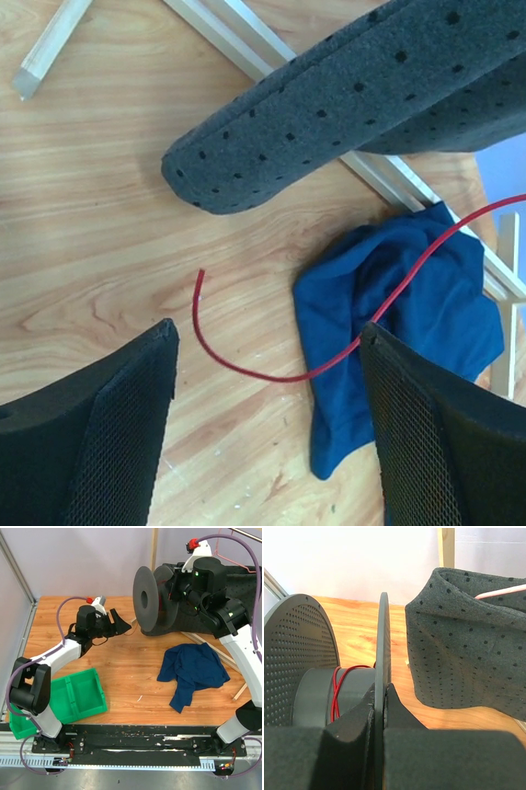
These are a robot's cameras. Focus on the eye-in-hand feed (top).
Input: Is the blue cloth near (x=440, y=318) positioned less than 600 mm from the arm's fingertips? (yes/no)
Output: Yes.
